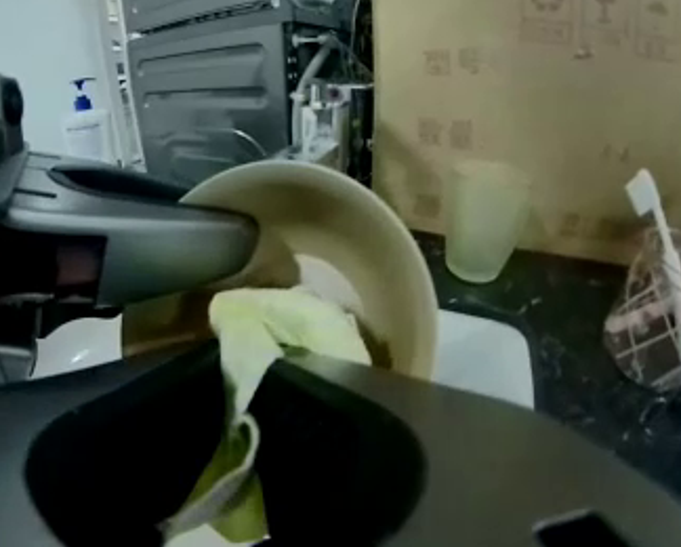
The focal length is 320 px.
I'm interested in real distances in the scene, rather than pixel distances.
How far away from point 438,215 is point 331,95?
0.646 feet

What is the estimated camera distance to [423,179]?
36.9 cm

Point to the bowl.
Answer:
(391,247)

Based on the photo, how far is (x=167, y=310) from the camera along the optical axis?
0.13 meters

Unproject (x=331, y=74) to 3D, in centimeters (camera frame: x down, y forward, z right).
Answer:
(-48.6, 70.1, 0.2)

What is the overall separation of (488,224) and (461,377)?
0.12m

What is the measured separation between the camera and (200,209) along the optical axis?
11.4cm

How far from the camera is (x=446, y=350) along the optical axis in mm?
273

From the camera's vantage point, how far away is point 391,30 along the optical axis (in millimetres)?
270

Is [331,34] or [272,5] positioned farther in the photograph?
[331,34]

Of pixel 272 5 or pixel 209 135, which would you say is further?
pixel 209 135

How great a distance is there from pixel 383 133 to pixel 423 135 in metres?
0.04

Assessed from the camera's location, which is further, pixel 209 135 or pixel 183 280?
pixel 209 135

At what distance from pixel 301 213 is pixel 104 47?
2550mm

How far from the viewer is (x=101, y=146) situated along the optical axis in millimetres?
391

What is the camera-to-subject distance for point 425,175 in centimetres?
36.5

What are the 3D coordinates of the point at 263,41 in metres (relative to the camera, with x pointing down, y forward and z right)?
(-0.454, 0.504, -0.126)

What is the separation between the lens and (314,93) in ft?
0.88

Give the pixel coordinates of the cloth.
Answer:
(272, 331)
